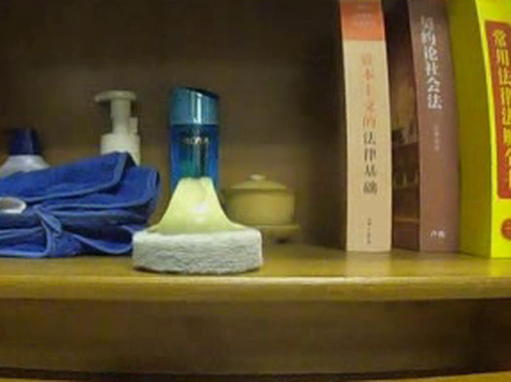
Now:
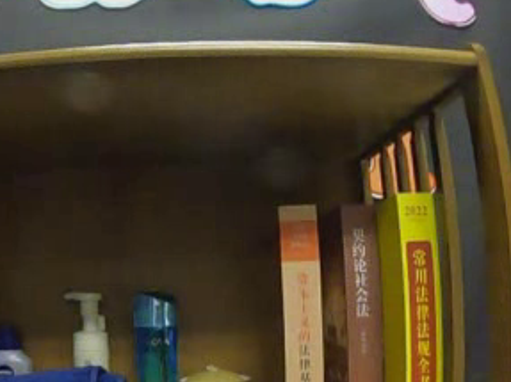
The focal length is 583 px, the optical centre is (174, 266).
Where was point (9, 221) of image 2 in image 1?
[37, 31]
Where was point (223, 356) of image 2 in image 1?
[270, 167]
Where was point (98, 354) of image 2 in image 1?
[128, 152]
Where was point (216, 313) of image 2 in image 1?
[263, 125]
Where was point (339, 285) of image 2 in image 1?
[407, 75]
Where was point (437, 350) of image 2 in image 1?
out of view
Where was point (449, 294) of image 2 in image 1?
out of view
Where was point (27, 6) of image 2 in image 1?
out of view
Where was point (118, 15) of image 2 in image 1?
out of view
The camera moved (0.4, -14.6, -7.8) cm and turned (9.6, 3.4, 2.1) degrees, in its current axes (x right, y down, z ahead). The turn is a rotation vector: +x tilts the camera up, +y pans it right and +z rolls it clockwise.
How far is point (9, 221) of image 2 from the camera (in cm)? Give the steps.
In image 1: (37, 31)
Lens distortion: too large to triangulate
Estimated depth ≈ 77.1 cm
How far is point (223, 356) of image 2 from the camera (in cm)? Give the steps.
In image 1: (270, 167)
Lens distortion: too large to triangulate
Estimated depth ≈ 75.6 cm
